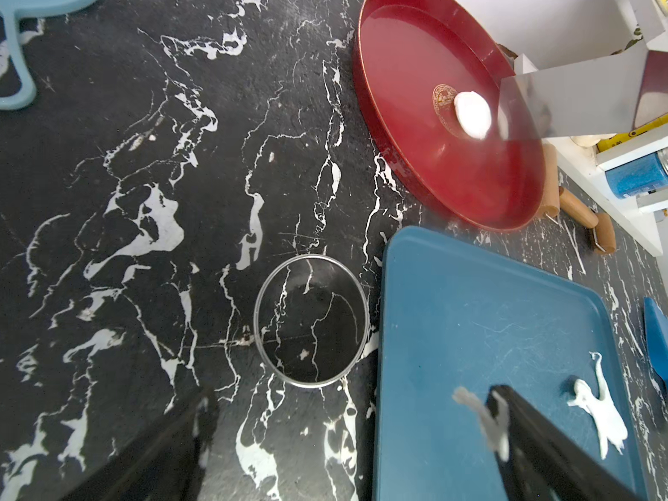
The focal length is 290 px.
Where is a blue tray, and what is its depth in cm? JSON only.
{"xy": [483, 322], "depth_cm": 27.6}
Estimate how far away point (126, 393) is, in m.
0.142
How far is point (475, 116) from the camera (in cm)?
36.8
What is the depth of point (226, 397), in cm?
16.2
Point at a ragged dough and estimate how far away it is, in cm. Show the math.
Position in the image: (472, 108)
Edges: (466, 91), (482, 139)
Apparent size = sqrt((482 - 466)^2 + (139 - 91)^2) = 51 px
Physical size ≈ 6.2 cm
Depth = focal length * physical size / apparent size = 290 * 6.2 / 51 = 35.3 cm
